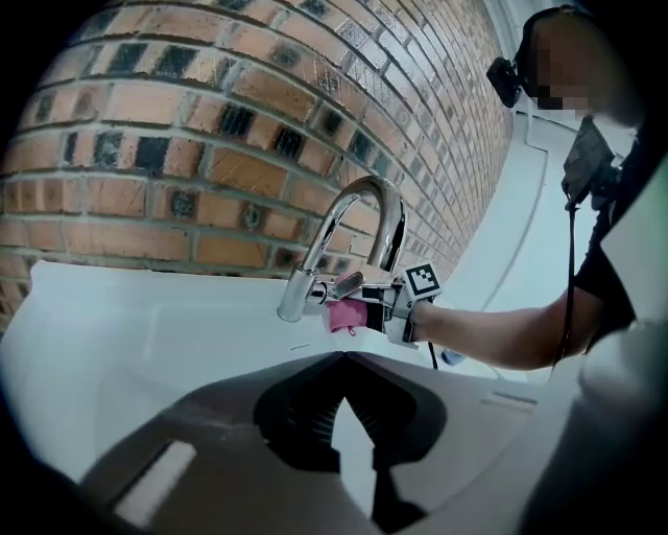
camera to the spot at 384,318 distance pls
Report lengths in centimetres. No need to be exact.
29
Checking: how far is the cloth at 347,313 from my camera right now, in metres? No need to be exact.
0.31
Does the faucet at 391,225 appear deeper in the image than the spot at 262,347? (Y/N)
N.
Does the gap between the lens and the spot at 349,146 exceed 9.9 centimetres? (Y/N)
Y.
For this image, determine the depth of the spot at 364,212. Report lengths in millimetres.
335
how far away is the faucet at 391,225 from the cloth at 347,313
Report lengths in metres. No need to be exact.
0.23
